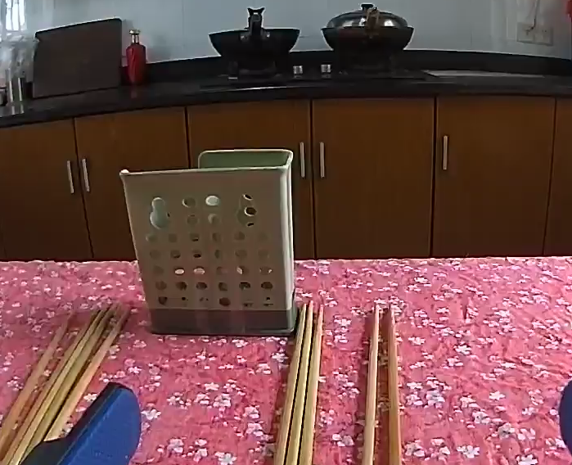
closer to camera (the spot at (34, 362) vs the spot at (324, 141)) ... The spot at (34, 362)
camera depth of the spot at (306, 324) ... 42.3 cm
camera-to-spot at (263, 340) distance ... 41.4 cm
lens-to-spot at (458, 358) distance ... 36.5 cm
